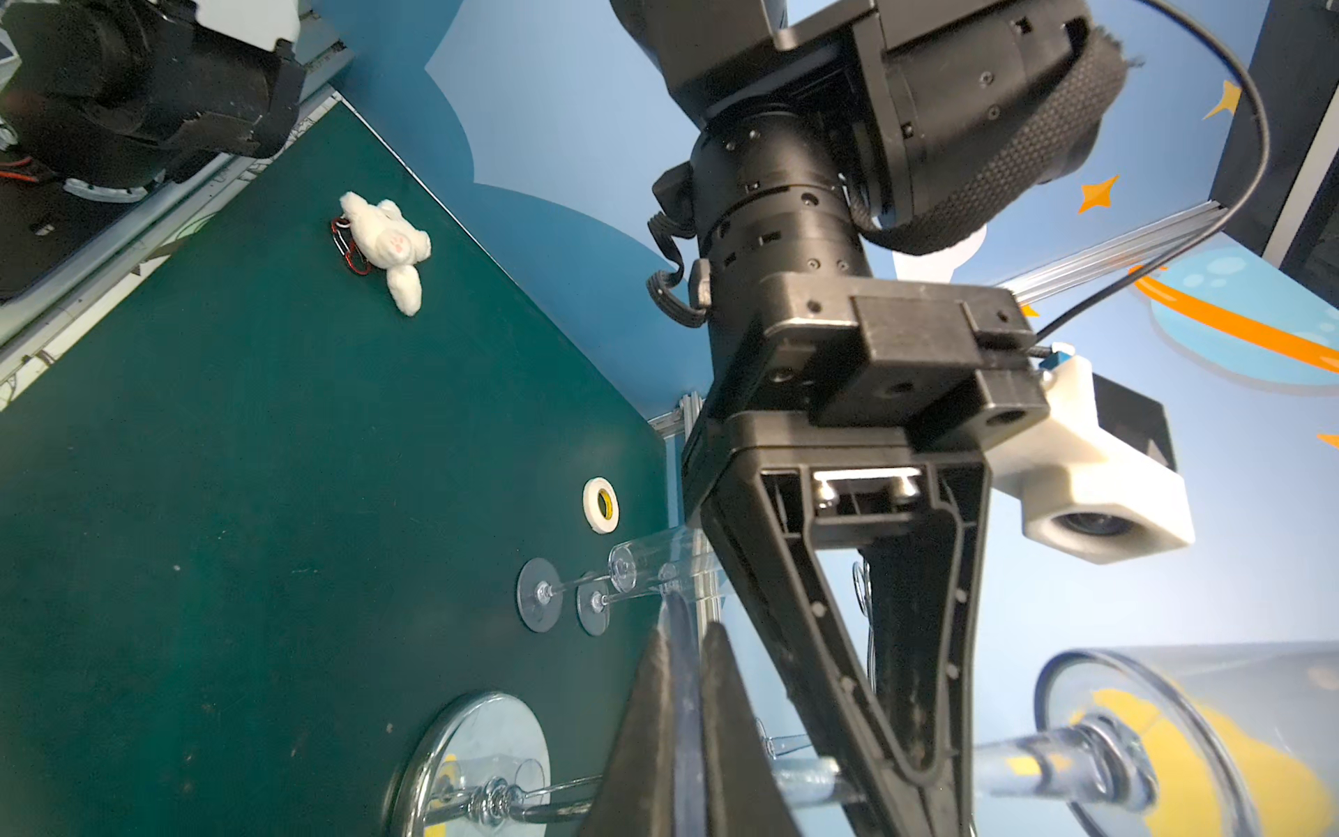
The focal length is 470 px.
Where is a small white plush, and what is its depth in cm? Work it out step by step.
Location: (392, 245)
Opposite edges: (368, 261), (416, 229)
Span in pixels = √((416 − 368)² + (261 − 229)²) = 58 px
Physical span ≈ 5.3 cm
Distance = focal length × physical span / span in pixels = 470 × 5.3 / 58 = 42.9 cm
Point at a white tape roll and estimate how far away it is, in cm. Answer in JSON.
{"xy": [597, 498], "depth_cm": 66.3}
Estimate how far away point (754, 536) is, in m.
0.115
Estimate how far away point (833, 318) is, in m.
0.100
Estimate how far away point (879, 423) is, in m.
0.121
